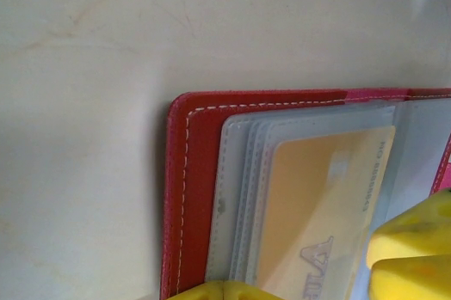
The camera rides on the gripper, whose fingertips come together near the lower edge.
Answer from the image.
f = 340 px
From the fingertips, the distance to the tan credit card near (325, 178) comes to 2 inches.
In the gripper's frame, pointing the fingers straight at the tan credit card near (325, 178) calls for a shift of 1 inch to the right and 1 inch up.
